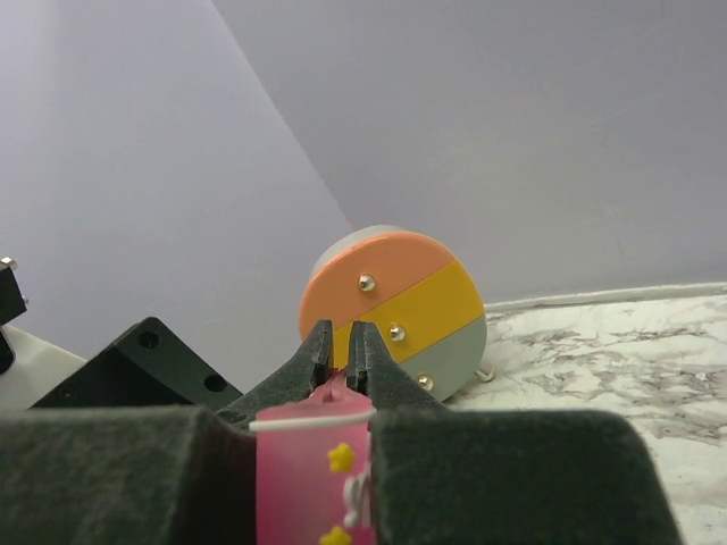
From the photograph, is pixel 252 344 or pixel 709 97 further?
pixel 252 344

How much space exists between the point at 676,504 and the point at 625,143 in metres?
0.398

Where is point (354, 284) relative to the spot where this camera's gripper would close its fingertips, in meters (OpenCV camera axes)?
(-0.006, -0.006, 0.398)

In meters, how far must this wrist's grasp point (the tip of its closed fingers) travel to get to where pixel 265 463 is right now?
0.104

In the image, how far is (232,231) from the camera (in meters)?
0.834

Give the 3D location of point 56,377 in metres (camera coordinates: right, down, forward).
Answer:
(-0.124, 0.041, 0.178)

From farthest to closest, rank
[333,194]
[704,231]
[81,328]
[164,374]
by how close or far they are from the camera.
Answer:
1. [333,194]
2. [81,328]
3. [704,231]
4. [164,374]

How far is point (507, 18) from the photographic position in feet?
1.791

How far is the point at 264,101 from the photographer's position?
35.96 inches

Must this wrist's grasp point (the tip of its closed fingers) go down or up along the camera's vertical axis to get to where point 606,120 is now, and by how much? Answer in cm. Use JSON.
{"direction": "up", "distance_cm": 20.5}

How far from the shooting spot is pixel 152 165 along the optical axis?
771mm

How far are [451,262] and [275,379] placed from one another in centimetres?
47.9

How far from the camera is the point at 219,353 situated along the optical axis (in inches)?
31.01

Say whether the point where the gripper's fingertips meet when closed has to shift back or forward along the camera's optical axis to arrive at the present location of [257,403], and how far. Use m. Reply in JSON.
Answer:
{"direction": "back", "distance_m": 0.068}

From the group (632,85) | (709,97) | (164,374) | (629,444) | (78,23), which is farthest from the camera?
(78,23)

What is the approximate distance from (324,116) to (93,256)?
0.471 m

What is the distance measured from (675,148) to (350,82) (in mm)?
498

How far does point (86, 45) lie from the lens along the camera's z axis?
0.741m

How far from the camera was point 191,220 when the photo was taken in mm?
794

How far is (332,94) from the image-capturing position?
81.2 cm

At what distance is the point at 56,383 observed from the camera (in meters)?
0.177

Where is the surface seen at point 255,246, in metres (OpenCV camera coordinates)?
(-0.211, -0.053, 0.855)

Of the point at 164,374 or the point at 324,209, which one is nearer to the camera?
the point at 164,374

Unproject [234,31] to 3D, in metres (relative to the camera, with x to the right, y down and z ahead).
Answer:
(-0.263, -0.488, 0.889)

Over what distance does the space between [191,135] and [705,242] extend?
2.675ft

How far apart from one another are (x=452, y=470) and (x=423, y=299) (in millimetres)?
528
